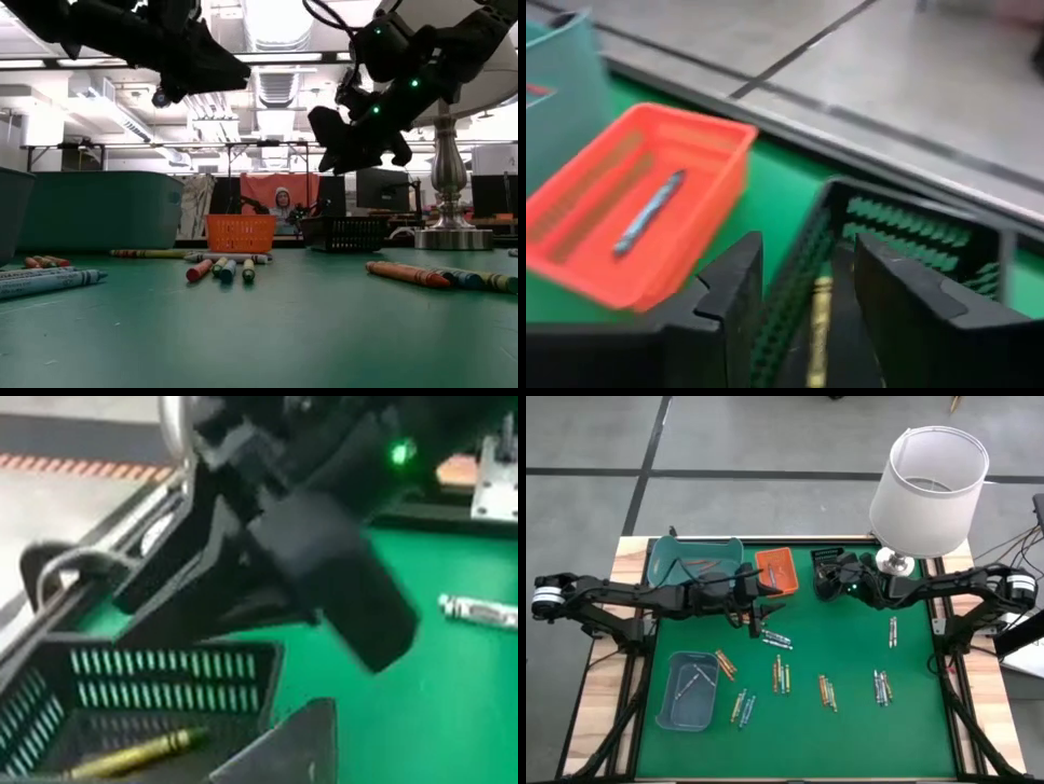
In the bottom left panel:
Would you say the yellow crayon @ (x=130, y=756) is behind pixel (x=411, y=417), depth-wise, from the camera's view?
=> yes
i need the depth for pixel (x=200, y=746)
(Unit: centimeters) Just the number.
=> 40.6
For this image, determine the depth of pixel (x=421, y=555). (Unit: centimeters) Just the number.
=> 55.9
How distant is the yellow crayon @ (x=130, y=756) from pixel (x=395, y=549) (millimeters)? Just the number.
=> 292
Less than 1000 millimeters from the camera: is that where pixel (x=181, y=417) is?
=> yes
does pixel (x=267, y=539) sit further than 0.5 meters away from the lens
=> no
